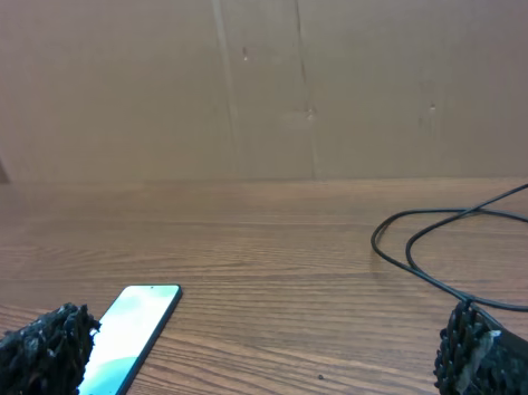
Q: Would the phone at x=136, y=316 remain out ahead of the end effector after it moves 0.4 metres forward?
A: no
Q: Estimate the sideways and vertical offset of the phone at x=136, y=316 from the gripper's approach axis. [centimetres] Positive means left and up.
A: (+14.4, -20.7)
